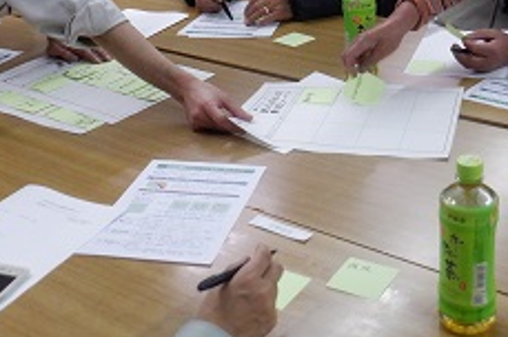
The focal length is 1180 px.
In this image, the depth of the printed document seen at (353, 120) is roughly 1.79 metres.
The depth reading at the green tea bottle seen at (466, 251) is 1.24 metres.
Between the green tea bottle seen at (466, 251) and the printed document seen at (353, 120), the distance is 0.58 metres.
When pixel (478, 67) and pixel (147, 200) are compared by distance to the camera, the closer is pixel (147, 200).
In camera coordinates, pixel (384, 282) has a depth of 1.36 metres.
